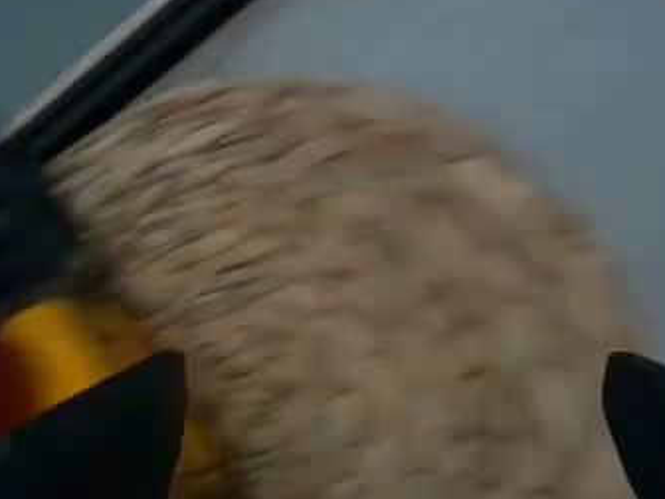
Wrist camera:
Input: Guess how far the surface at (513,8) is from the lens. Measure in centimeters. Use a full sentence.
Output: The camera sees the surface at (513,8) at a depth of 32.3 centimeters.
Input: Is the surface at (521,177) less than 19 centimeters away from where the picture was taken?
Output: Nope
Input: The surface at (612,169) is how far from the camera, in centimeters? Use a full sentence.
Output: The depth of the surface at (612,169) is 30.3 centimeters.
Input: How far from the camera would you say the surface at (375,66) is, in centimeters? Use a full sentence.
Output: The estimated depth of the surface at (375,66) from the camera is 33.1 centimeters.
Input: Could you work out the distance between the surface at (450,482) and the surface at (2,418), in centimeters? Use a full sentence.
Output: The distance separating the surface at (450,482) and the surface at (2,418) is roughly 18.7 centimeters.
